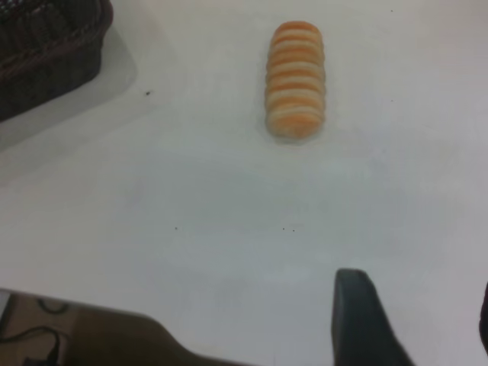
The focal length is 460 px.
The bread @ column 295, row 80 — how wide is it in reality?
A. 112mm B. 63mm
B. 63mm
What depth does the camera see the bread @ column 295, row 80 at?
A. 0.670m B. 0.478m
B. 0.478m
